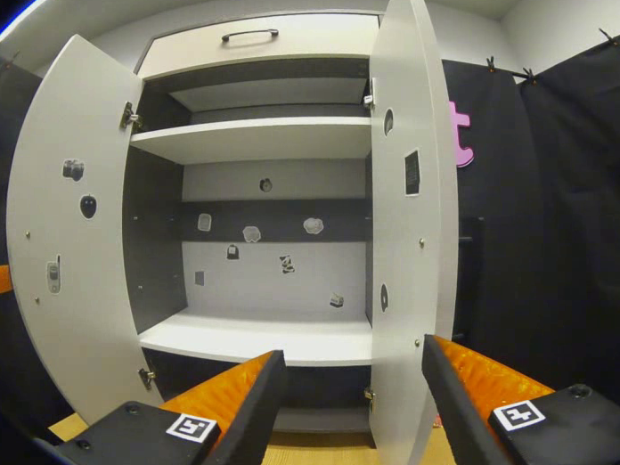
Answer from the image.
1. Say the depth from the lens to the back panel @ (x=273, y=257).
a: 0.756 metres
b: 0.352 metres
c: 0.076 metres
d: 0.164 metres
a
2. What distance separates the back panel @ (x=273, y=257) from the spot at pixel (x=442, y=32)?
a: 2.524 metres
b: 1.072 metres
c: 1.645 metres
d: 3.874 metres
c
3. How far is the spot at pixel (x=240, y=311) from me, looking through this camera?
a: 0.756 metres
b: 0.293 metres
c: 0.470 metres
a
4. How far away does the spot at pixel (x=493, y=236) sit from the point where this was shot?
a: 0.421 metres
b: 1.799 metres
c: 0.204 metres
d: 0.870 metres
d
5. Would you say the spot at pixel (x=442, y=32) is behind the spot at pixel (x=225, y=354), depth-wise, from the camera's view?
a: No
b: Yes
b
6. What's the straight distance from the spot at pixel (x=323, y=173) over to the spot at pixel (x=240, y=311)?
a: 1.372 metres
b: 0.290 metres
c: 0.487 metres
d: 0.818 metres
c
